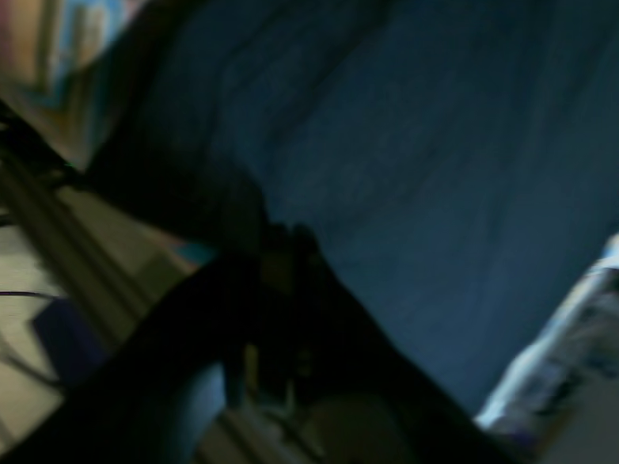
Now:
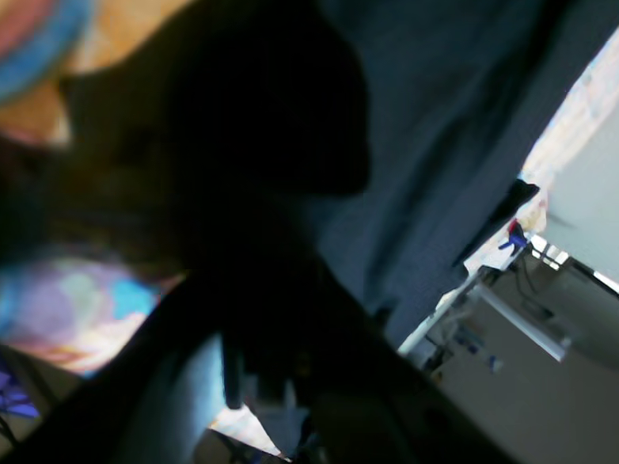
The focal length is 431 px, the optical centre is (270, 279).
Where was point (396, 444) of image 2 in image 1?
on the gripper
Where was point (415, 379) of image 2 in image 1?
on the gripper
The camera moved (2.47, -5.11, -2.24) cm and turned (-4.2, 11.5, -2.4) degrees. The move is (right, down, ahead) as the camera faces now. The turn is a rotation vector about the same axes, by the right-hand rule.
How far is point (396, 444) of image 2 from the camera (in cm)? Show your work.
Match in image 1: it moves with the camera, so can't triangulate
Depth by eye ≈ 6.1 cm
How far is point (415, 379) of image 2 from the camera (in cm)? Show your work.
Match in image 1: it moves with the camera, so can't triangulate
Depth by eye ≈ 7.2 cm
